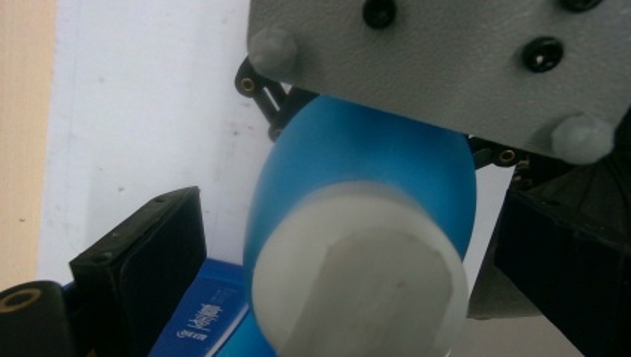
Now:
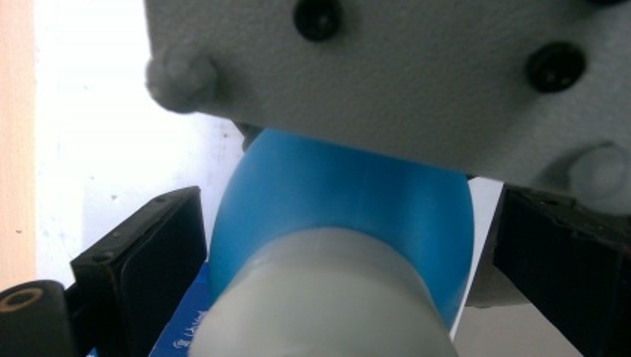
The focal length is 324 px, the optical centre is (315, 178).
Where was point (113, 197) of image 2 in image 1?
[120, 189]
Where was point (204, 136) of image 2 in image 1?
[215, 133]
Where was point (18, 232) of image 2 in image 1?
[21, 221]
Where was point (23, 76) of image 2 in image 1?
[40, 66]
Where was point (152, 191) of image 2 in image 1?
[159, 185]
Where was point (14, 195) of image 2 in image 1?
[20, 183]
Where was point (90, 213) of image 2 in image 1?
[95, 204]
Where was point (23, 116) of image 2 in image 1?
[36, 105]
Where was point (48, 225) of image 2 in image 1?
[53, 214]
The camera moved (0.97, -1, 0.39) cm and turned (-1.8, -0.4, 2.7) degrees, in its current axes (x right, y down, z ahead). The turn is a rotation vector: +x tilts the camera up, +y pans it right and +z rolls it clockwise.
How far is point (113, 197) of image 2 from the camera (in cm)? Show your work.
Match in image 1: (120, 189)
Lens distortion: small
With the camera's turn undone = (120, 189) rotated by (1.8, 0.4, -2.7) degrees = (124, 188)
Shift in x = 124 - 113 = 11 px
Pixels from centre = 124 - 315 = -191 px
Depth = (focal length * move right - pixels from centre * move ahead) / shift = (324 * 0.97 - (-191) * 0.39) / 11 = (314.28 - (-74.49)) / 11 = 388.77 / 11 = 35.3 cm
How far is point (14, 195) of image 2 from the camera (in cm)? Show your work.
Match in image 1: (20, 183)
Lens distortion: small
With the camera's turn undone = (20, 183) rotated by (1.8, 0.4, -2.7) degrees = (25, 187)
Shift in x = 25 - 14 = 11 px
Pixels from centre = 25 - 315 = -290 px
Depth = (focal length * move right - pixels from centre * move ahead) / shift = (324 * 0.97 - (-290) * 0.39) / 11 = (314.28 - (-113.1)) / 11 = 427.38 / 11 = 38.9 cm
